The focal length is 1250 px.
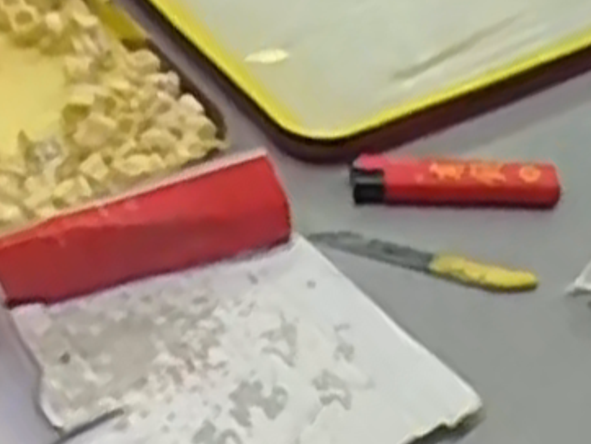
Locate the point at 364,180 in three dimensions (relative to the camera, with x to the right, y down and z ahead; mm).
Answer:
(26, -16, 464)

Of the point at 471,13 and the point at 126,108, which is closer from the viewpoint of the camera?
the point at 126,108

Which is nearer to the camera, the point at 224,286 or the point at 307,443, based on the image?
the point at 307,443

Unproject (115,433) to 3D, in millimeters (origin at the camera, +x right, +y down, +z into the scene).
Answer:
(-54, 64, 381)

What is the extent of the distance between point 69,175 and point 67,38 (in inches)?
3.39

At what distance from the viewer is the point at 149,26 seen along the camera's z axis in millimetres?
517

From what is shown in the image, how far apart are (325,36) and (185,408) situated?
0.210m

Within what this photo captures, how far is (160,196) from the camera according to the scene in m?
0.421

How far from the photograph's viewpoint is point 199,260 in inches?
16.96

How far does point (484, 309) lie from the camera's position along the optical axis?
1.393 feet

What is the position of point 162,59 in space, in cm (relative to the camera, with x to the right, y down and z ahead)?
(-5.3, -6.5, 49.8)

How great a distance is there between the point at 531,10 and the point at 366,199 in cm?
14.8

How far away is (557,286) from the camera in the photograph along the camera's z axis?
43.6cm

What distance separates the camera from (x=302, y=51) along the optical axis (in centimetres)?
53.5

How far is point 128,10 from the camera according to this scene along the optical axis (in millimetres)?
525

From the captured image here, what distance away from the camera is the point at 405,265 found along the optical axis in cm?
43.8

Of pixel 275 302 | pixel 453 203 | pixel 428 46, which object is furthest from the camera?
pixel 428 46

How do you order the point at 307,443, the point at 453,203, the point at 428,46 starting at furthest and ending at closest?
the point at 428,46 → the point at 453,203 → the point at 307,443

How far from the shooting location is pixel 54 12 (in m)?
0.531

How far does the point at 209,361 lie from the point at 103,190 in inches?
3.10

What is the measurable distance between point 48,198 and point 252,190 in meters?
0.072

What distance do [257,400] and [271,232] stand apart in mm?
70
